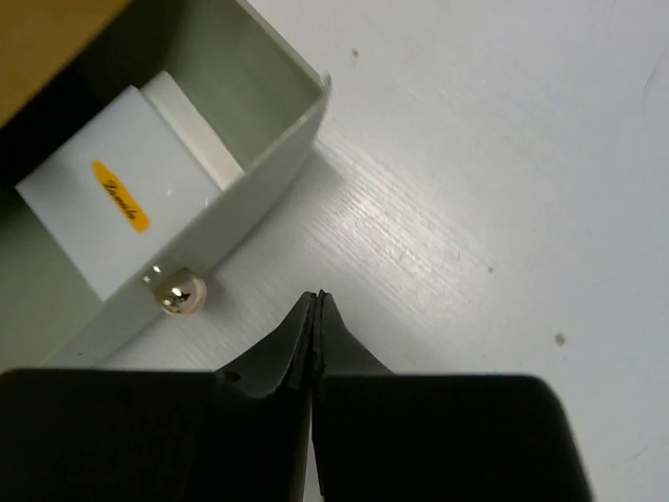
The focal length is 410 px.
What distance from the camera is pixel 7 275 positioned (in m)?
0.244

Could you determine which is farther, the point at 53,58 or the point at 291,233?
the point at 291,233

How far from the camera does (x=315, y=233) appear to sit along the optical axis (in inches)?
9.59

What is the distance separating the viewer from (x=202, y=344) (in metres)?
0.246

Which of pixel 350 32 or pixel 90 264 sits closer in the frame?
pixel 90 264

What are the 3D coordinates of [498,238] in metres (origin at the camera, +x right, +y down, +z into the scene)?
(0.094, -0.011, 0.235)

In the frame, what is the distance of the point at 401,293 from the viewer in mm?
238

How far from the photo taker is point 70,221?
0.633 ft

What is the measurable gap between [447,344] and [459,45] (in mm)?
176

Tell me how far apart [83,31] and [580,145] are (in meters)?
0.250

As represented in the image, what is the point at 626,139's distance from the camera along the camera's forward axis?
0.758 feet

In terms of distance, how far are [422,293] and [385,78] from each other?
0.129 m

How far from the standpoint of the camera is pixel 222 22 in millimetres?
170

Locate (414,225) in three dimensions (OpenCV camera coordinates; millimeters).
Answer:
(46, -19, 239)

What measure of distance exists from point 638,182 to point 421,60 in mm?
142

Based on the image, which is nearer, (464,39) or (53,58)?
(53,58)

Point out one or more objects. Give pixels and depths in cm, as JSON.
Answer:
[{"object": "drawer", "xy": [267, 173], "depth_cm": 16.6}, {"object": "white tile", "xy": [94, 209], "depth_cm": 19.2}]

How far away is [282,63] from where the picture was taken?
0.521 ft
